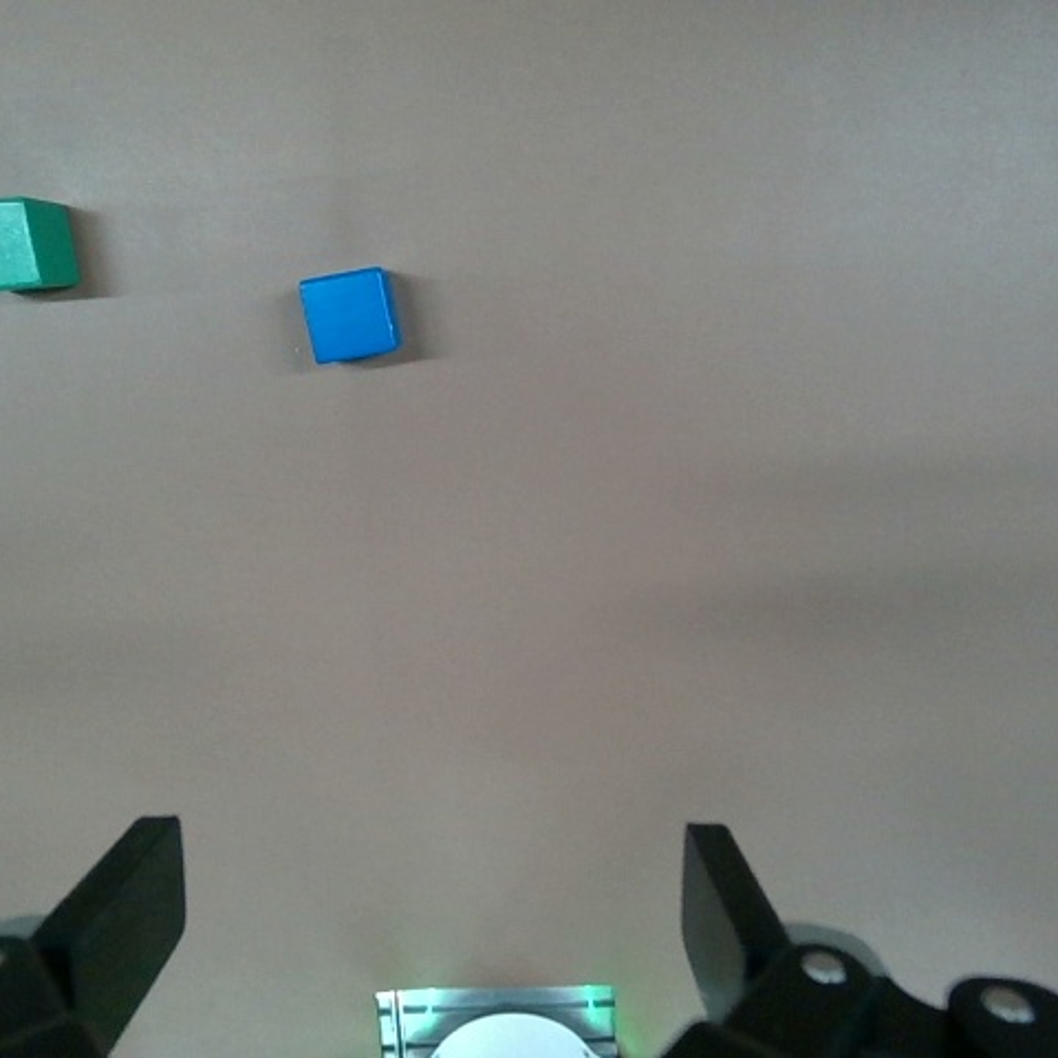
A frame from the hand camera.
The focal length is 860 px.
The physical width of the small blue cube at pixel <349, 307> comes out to 0.052 m.
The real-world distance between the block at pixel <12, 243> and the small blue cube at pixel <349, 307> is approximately 0.195 m.
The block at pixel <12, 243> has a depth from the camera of 0.486 m.
